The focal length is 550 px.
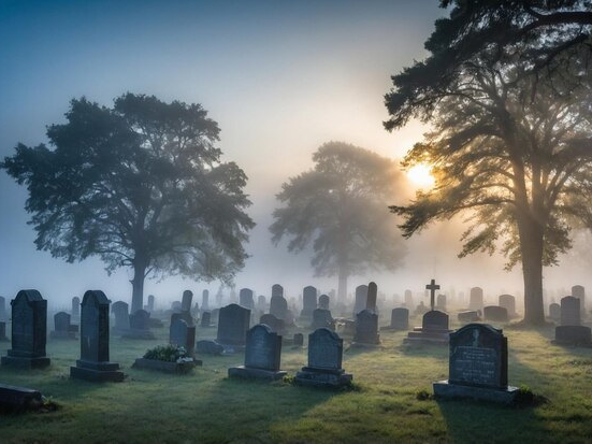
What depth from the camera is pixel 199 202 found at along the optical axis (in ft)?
100

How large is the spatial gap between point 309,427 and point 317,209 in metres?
39.0

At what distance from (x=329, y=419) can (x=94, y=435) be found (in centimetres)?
344

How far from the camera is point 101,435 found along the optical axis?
7.68 metres

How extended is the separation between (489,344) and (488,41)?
8.44m

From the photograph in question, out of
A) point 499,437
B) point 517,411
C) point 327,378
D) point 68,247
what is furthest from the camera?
point 68,247

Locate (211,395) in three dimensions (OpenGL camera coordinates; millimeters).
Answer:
(-1648, -3364, -10766)

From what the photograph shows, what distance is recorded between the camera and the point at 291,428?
8058 mm

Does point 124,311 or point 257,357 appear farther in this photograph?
point 124,311

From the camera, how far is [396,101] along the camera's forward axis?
1590cm

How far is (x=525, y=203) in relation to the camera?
24.4 metres

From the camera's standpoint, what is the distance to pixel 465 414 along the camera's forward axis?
8831mm

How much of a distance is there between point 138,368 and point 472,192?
16.1 m

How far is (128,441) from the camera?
7.46 meters

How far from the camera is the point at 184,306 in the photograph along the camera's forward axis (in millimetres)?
29030

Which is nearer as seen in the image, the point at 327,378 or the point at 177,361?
the point at 327,378

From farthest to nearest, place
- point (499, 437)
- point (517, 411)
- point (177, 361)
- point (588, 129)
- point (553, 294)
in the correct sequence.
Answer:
1. point (553, 294)
2. point (588, 129)
3. point (177, 361)
4. point (517, 411)
5. point (499, 437)

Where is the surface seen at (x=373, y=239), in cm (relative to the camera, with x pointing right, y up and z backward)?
(661, -147, -4696)

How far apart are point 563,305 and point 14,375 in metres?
22.3

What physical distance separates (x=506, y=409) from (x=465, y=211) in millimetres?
18115

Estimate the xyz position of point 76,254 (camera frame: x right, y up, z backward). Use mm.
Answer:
(-11769, -1732, -29913)

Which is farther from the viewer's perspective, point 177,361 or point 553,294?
point 553,294

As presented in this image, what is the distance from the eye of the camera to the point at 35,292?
14.3 metres
